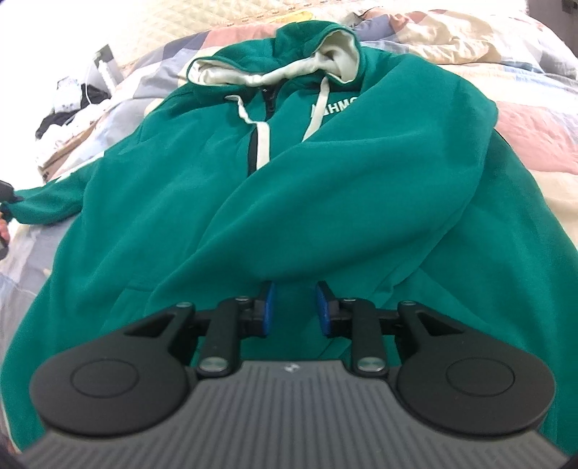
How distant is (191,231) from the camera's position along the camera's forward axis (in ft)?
0.790

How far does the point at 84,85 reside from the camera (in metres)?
0.887

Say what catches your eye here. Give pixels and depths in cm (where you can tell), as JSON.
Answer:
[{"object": "hoodie", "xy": [289, 188], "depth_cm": 16.4}, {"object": "patchwork quilt", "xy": [535, 119]}]

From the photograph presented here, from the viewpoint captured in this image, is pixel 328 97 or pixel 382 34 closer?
pixel 328 97

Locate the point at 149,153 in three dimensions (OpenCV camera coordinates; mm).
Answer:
(-213, -103, 344)

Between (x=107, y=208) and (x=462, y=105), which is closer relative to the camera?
(x=462, y=105)

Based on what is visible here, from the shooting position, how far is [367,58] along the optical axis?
12.57 inches

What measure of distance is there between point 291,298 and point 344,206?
0.065 meters

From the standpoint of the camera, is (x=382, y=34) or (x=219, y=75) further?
(x=382, y=34)

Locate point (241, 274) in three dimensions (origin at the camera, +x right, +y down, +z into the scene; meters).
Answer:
(-0.033, 0.031, 0.161)

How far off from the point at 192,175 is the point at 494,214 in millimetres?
318

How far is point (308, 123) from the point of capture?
323 mm

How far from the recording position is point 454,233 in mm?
167

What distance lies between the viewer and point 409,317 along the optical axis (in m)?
0.077

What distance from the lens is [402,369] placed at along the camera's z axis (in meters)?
0.052

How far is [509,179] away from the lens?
17.1 cm

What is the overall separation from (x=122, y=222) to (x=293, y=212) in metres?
0.228

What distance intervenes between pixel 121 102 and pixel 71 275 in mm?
630
